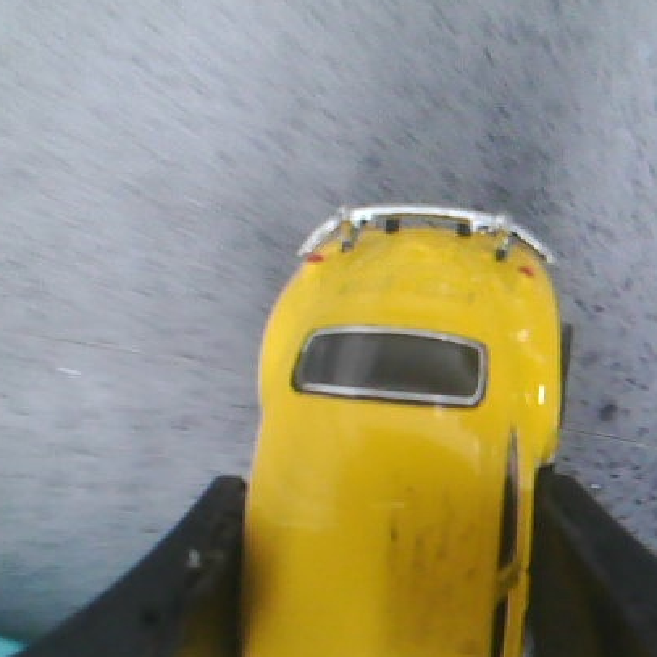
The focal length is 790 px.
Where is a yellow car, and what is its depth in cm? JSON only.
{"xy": [410, 381], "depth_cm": 10.4}
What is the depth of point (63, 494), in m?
0.242
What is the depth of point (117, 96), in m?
0.231
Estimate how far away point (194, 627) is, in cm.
8.4
